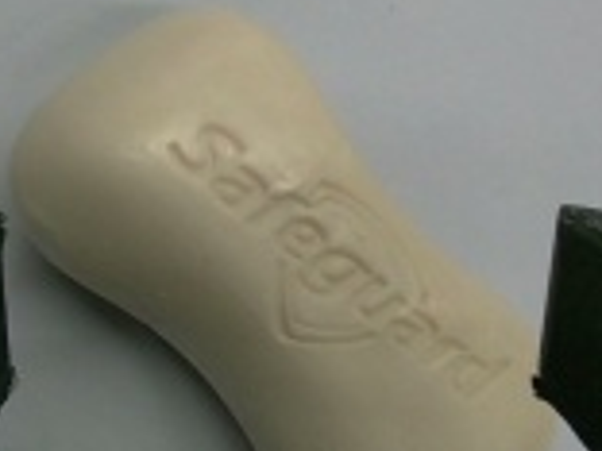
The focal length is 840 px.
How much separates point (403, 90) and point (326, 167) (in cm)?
5.2

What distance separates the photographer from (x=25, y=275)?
0.496 feet

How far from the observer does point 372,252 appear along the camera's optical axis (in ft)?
0.46

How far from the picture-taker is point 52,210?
0.13m

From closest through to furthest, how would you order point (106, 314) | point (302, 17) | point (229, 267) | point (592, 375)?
point (592, 375) < point (229, 267) < point (106, 314) < point (302, 17)

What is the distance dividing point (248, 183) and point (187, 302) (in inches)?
0.86

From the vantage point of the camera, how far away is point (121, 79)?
13.7 centimetres

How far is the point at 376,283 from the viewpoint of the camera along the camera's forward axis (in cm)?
13.9

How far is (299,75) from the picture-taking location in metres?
0.15

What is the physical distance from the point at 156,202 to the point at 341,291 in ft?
0.11

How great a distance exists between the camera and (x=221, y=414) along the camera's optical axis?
161 mm

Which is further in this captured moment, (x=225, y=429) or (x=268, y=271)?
(x=225, y=429)

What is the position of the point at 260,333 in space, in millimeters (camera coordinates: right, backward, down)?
(-7, -135, 17)

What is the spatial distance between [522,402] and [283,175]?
0.183 feet

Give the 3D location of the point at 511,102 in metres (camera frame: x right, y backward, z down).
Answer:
(0.048, -0.200, -0.029)

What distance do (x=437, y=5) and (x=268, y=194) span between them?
84 mm

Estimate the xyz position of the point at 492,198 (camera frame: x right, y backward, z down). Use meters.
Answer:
(0.042, -0.192, -0.006)

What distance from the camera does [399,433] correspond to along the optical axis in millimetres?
137

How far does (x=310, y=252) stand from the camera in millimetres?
137

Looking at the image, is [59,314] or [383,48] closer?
[59,314]

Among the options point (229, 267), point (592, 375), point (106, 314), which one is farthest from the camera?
point (106, 314)

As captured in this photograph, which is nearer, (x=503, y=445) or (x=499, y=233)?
(x=503, y=445)

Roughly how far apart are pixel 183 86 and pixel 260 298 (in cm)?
3.7
